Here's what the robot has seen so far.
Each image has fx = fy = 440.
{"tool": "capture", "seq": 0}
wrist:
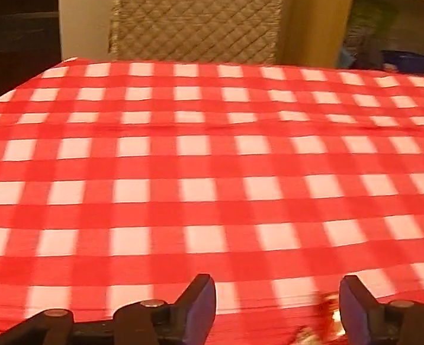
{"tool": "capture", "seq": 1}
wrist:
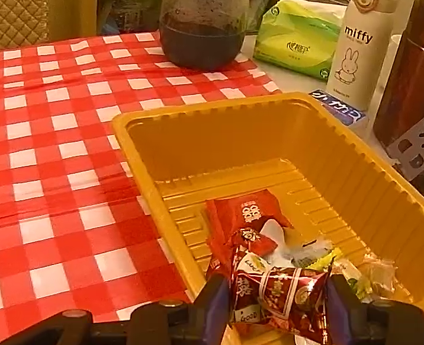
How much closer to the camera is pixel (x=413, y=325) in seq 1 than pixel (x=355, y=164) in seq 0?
31.6 cm
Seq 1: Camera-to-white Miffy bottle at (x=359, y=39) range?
Roughly 52.1 cm
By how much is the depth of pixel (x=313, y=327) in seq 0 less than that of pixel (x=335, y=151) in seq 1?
15.3 cm
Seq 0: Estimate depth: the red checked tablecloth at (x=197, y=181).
Roughly 37.0 cm
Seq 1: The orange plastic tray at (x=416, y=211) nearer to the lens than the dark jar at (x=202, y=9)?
Yes
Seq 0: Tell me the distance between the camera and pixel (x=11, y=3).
Roughly 266.1 cm
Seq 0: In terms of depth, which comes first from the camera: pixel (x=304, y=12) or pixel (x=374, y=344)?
Pixel (x=374, y=344)
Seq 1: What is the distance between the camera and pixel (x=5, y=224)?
Roughly 35.3 cm
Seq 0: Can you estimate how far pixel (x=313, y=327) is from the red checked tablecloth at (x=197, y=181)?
Roughly 15.9 cm
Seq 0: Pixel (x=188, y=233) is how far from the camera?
Roughly 32.3 cm
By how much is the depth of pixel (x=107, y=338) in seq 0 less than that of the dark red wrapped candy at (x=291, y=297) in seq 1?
5.3 cm
